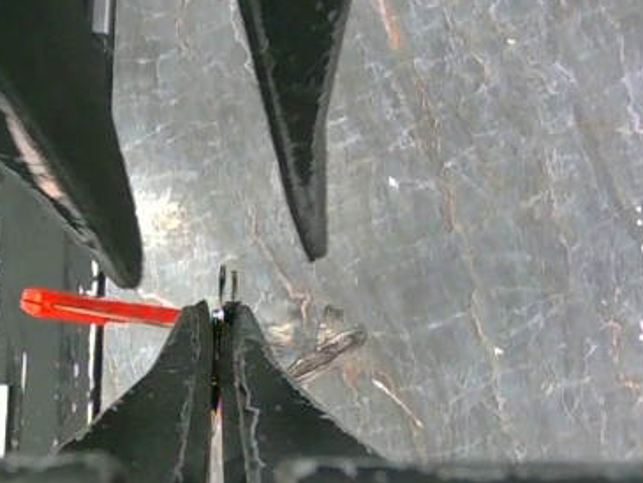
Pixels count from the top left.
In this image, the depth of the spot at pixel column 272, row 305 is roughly 415 millimeters.
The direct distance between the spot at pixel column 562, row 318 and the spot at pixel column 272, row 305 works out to 153 millimeters.
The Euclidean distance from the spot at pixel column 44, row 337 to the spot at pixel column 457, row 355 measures 223 millimeters.
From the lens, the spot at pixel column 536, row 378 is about 412 millimeters away.
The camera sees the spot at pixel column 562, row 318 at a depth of 418 millimeters.
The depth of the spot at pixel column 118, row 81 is 436 millimeters.
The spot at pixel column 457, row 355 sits 413 millimeters from the camera.
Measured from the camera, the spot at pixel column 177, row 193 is 425 millimeters away.
